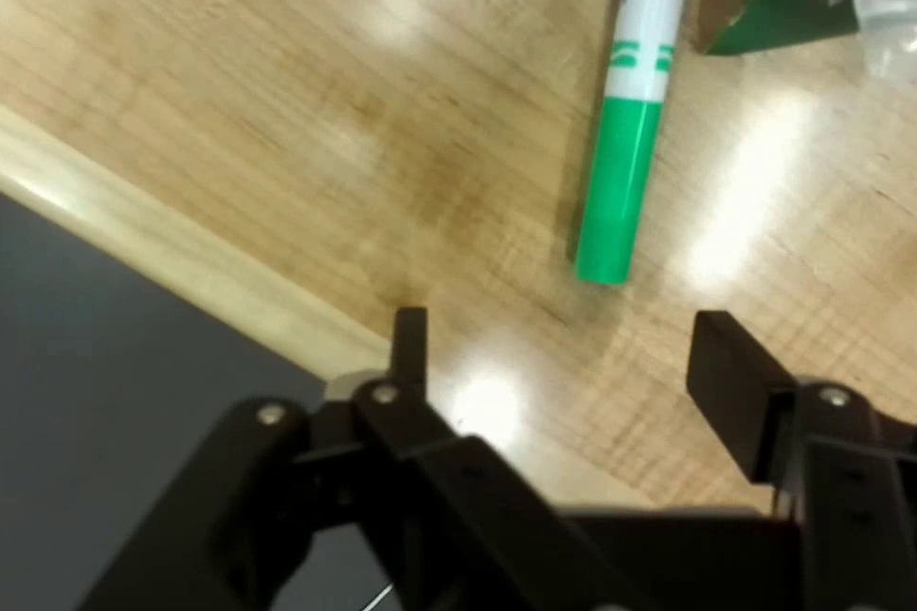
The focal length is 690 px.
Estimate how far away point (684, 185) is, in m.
0.186
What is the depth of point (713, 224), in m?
0.189
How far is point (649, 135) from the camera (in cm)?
16.8
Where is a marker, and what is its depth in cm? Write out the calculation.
Pixel: (640, 104)
Opposite edges: (604, 101), (661, 111)
Apparent span = sqrt((661 - 604)**2 + (111 - 101)**2) = 58 px
Physical span ~ 1.4 cm
Distance from the camera = focal length * physical span / apparent span = 690 * 1.4 / 58 = 16.7 cm
